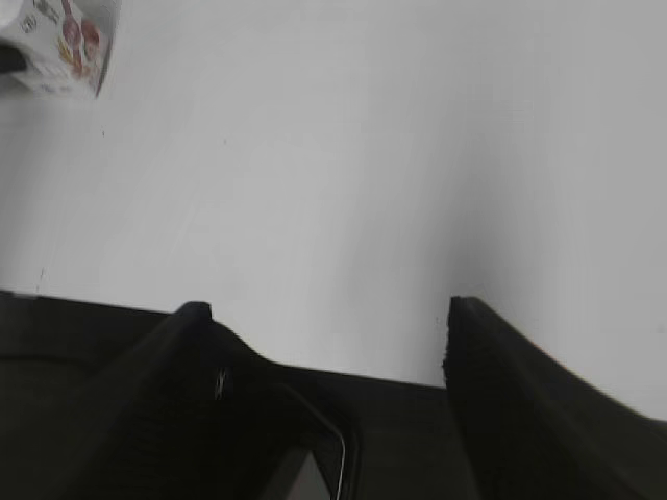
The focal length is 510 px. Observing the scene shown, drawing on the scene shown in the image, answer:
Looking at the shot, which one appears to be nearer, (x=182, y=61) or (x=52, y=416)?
(x=52, y=416)

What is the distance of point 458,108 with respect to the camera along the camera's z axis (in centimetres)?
36.1

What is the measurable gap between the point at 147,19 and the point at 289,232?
20.4 centimetres

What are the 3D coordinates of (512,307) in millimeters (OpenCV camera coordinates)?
(115, 50, 335)

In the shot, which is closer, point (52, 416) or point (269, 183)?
point (52, 416)

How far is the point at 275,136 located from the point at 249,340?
0.145 m

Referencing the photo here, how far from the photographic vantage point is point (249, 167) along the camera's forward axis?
1.204 feet

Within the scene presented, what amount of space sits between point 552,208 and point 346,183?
0.139 metres

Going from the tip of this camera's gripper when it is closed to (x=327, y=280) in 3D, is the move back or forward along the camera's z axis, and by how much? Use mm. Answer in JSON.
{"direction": "forward", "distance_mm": 227}

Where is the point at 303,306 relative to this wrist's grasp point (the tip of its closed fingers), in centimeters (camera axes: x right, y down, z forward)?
(-2.1, 2.6, 22.6)

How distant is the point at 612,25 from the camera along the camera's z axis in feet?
1.190

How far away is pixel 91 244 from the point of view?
36.8 centimetres

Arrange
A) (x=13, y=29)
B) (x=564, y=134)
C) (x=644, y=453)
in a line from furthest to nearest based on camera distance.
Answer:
(x=564, y=134) → (x=13, y=29) → (x=644, y=453)

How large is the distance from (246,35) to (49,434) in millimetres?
363

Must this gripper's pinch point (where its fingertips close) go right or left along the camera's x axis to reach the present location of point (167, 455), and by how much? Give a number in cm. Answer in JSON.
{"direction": "left", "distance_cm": 2.9}

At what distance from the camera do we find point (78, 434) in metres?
0.070

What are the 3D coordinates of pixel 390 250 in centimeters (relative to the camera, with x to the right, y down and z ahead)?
(3.7, 1.3, 34.8)

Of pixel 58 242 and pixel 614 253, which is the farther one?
pixel 58 242

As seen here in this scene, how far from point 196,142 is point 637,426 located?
0.348m

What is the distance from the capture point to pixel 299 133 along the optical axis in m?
0.368

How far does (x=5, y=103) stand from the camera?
1.290 feet

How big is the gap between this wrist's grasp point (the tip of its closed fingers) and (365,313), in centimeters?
22.5

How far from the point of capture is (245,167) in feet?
1.205

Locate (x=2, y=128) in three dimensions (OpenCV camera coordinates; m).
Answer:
(-0.252, -0.077, 0.390)

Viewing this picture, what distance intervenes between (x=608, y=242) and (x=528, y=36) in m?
0.154

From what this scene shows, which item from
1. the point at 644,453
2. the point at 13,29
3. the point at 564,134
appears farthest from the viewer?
the point at 564,134

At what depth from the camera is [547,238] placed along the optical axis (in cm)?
34.0
